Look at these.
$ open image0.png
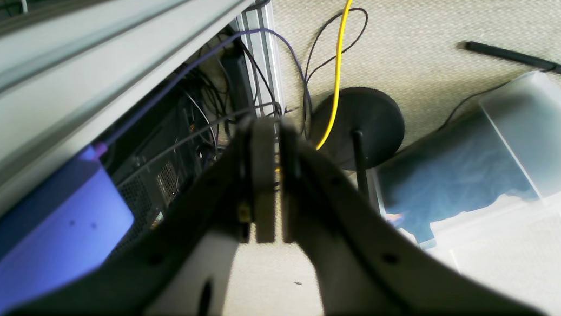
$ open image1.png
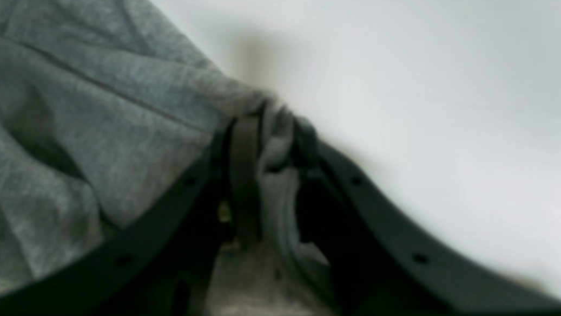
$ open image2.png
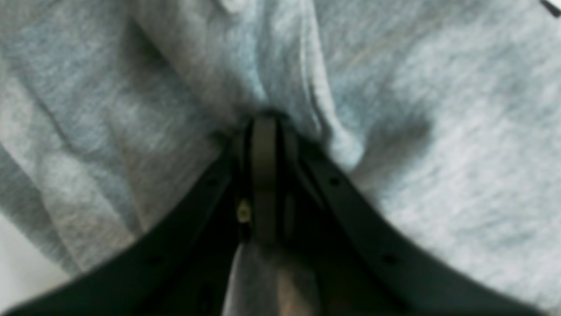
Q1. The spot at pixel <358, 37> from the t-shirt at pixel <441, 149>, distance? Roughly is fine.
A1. approx. 5cm

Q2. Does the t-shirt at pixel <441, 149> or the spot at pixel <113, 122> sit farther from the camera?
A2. the spot at pixel <113, 122>

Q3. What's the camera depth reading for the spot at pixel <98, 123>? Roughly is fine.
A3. approx. 12cm

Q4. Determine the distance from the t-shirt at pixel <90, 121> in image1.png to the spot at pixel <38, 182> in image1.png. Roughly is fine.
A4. approx. 3cm

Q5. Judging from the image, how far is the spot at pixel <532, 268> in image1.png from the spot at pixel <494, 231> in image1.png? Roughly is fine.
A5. approx. 2cm

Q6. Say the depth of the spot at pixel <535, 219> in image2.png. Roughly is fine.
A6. approx. 10cm

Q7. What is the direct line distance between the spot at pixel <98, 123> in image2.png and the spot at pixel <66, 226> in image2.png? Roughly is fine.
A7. approx. 5cm

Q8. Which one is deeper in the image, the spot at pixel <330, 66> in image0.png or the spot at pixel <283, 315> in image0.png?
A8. the spot at pixel <283, 315> in image0.png

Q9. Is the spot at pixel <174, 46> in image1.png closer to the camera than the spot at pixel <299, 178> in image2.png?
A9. no

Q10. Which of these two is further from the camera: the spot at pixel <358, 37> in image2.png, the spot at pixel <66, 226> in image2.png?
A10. the spot at pixel <66, 226> in image2.png

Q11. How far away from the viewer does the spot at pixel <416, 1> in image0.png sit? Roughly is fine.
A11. approx. 54cm

